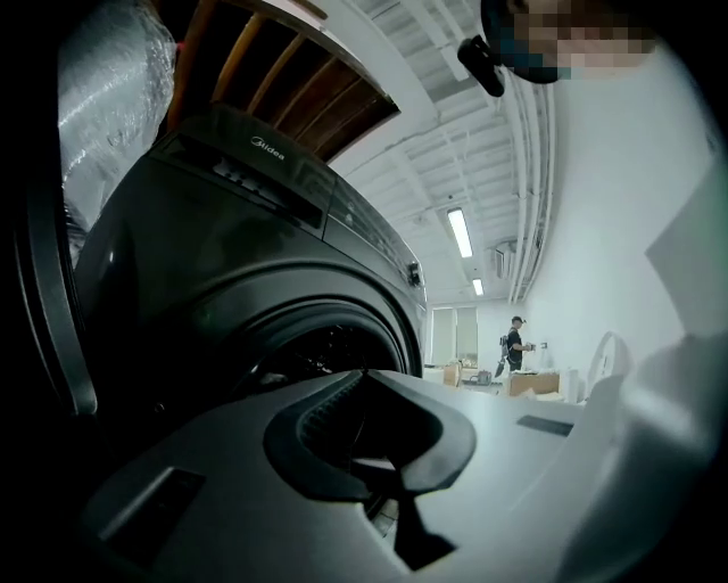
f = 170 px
Say the depth of the spot at pixel x=435, y=214. Measure in m. No need to be exact. Leave out the unit.
=> 2.1
Say the depth of the spot at pixel x=411, y=136. Measure in m. No need to be exact. Leave out the unit.
=> 1.2
Say the depth of the spot at pixel x=440, y=278. Measure in m. No need to be exact. Leave out the unit.
=> 4.3
Say the depth of the spot at pixel x=506, y=229. Measure in m. No need to be exact. Leave out the unit.
=> 2.3
Say the depth of the spot at pixel x=464, y=142. Measure in m. No need to be exact. Leave out the unit.
=> 1.3
Say the depth of the spot at pixel x=495, y=273. Measure in m. No need to be exact. Leave out the unit.
=> 3.6
The spot at pixel x=464, y=142 and the spot at pixel x=435, y=214: distance (m)? No need to be exact. Leave out the unit.
=> 1.0
